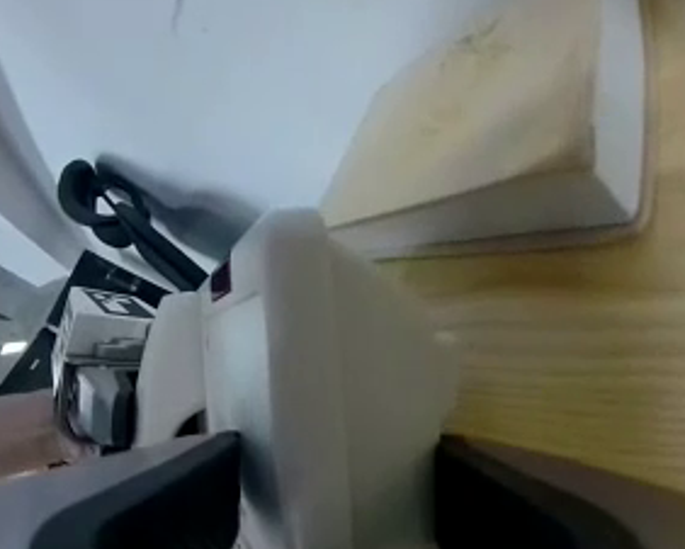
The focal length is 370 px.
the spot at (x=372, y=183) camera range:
8.4 inches
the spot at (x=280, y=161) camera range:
19.5 inches
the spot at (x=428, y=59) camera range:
9.4 inches
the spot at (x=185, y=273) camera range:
23.5 inches
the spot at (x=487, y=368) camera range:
5.7 inches
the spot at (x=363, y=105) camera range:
13.7 inches
